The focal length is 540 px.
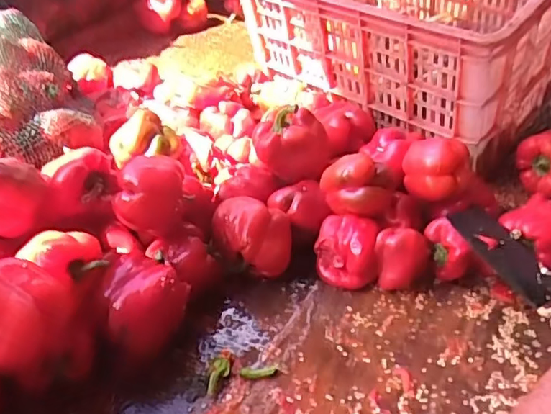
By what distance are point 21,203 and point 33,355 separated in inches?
6.71

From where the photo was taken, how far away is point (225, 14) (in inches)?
56.11

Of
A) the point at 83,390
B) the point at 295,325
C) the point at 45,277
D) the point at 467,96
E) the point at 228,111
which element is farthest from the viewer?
the point at 228,111

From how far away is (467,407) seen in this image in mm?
594

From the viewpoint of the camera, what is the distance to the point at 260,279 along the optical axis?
0.73 metres

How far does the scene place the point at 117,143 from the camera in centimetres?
76.4

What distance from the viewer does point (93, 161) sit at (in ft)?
2.19

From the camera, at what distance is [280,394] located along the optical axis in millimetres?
610

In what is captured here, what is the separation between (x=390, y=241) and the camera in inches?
27.15

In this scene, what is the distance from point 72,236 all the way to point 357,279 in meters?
0.36

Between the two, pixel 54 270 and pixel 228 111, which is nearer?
pixel 54 270

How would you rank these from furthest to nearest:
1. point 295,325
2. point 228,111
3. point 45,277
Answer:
point 228,111
point 295,325
point 45,277

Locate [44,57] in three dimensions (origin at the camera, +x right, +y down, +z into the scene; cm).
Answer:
(-35.1, -22.6, 82.3)

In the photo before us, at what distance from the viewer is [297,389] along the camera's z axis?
613 millimetres

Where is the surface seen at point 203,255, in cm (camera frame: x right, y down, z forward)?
(-9.0, 6.2, 68.5)

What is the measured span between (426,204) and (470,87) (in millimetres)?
179

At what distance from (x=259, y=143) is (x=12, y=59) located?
36.0 cm

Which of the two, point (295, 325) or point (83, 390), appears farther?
point (295, 325)

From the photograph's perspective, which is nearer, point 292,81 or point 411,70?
point 411,70

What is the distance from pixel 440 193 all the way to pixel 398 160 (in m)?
0.08

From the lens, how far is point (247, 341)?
0.66 metres

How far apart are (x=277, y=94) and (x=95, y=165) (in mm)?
492

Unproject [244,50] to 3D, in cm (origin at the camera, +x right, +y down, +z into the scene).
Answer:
(-7.8, -39.9, 138.2)
